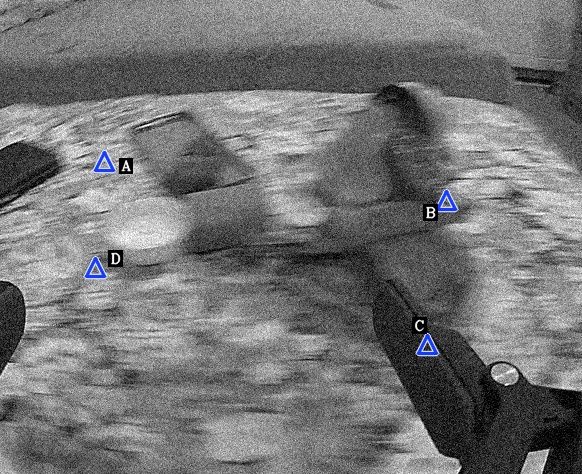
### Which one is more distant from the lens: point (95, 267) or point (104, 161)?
Point (104, 161)

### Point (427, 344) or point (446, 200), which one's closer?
Point (427, 344)

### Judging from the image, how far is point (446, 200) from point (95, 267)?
26.3 centimetres

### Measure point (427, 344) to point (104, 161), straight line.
36.5 centimetres

